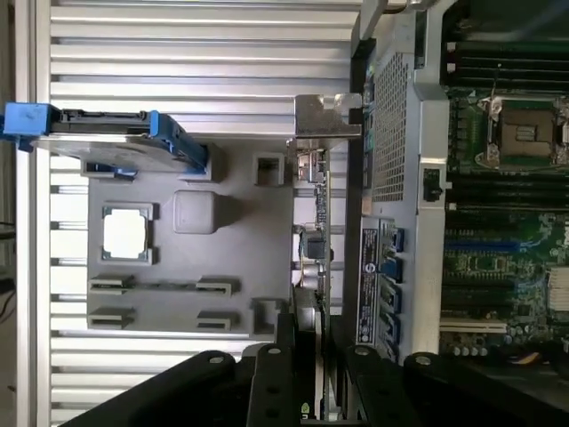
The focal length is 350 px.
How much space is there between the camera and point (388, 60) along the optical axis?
27.7cm

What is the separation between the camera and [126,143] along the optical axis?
22.9cm

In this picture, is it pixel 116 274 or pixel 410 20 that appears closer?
pixel 410 20

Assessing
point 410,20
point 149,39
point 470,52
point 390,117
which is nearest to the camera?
point 410,20

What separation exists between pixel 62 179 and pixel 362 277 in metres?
0.34

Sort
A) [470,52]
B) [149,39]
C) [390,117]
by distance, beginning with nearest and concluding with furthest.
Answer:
[390,117], [470,52], [149,39]

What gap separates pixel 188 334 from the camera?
378 millimetres

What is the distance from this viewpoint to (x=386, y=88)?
28.1cm

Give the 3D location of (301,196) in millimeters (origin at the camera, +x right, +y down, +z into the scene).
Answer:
(19, -23, 375)

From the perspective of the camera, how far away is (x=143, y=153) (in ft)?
0.86

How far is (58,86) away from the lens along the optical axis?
0.38 metres

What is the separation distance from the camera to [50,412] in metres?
0.39

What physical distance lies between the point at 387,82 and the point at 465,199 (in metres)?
0.15

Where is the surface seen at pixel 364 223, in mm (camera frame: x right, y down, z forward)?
(82, 6, 359)

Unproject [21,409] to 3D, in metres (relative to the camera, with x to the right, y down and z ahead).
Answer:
(-0.286, 0.209, 0.378)

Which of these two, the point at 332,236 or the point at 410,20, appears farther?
the point at 332,236

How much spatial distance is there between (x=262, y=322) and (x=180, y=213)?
0.531ft

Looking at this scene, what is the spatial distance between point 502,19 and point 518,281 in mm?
254

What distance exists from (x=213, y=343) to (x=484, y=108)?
0.37 meters

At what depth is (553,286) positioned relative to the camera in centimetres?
35.0

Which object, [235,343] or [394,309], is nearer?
[394,309]

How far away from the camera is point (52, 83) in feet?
1.23

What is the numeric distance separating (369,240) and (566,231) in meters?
0.20
